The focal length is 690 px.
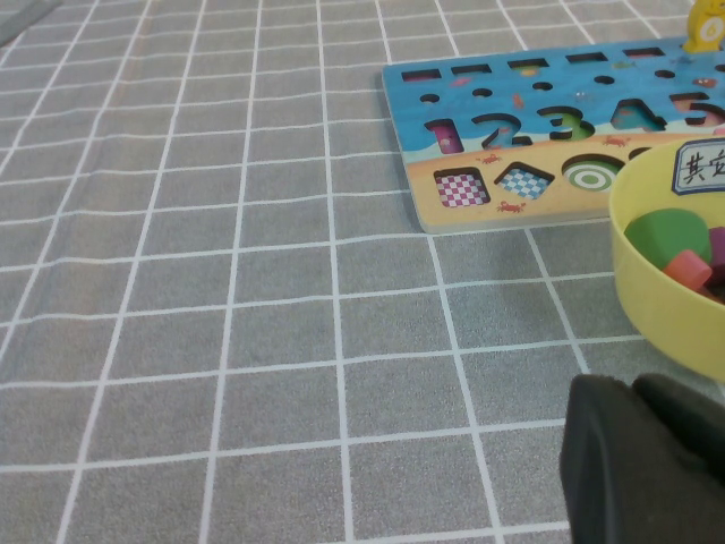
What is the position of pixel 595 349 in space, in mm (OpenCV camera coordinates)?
(99, 31, 299)

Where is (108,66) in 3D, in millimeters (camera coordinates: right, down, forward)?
(-211, -175, 572)

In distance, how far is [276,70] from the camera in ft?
1.780

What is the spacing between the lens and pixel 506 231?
365mm

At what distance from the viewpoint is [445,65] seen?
516 mm

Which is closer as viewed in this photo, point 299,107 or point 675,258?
point 675,258

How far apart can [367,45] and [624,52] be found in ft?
0.649

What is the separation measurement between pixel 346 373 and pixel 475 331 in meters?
0.062

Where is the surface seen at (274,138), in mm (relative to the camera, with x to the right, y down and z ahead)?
(-61, -94, 463)

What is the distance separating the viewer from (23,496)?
26.6 centimetres

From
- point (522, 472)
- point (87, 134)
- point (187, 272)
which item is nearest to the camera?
point (522, 472)

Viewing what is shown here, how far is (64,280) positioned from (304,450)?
6.84 inches

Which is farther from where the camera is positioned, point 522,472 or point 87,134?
point 87,134

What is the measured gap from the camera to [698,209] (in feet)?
1.094

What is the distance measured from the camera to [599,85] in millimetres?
476

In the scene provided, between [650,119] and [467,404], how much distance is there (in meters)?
0.263

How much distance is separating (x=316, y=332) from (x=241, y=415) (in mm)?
55

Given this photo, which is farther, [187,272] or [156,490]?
[187,272]

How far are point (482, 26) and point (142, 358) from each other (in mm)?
412

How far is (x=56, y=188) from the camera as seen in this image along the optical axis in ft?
1.425

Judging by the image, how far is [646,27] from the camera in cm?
55.4

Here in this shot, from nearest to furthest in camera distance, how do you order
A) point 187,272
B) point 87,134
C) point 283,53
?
point 187,272, point 87,134, point 283,53

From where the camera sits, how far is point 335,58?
552mm
